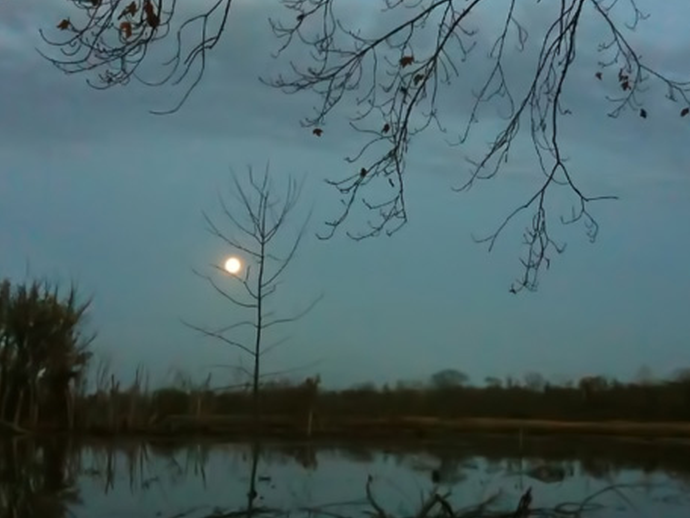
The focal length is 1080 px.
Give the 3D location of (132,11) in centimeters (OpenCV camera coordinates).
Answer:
(-132, -154, 677)

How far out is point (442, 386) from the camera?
11.4 m

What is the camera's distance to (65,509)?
1011cm

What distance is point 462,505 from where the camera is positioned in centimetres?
933

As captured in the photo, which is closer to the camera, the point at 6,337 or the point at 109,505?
the point at 109,505

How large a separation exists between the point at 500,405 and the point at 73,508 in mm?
4467

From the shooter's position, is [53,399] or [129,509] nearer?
[129,509]

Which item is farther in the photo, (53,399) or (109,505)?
(53,399)

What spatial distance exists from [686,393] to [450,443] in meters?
2.63

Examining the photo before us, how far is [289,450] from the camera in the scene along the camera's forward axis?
1108 centimetres

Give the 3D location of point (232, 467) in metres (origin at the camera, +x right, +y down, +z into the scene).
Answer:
(-1.13, 2.09, 10.89)

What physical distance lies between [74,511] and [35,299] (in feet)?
11.0

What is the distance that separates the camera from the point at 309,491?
397 inches

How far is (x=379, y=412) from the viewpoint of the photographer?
37.5 feet

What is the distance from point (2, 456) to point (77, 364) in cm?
128

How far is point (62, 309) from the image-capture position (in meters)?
12.6

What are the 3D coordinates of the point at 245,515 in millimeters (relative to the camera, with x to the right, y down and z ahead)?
(-882, 2291, 9664)

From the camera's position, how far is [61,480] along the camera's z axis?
435 inches

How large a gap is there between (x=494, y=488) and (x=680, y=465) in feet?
8.51

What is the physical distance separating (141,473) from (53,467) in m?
0.97

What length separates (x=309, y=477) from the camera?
34.3 ft
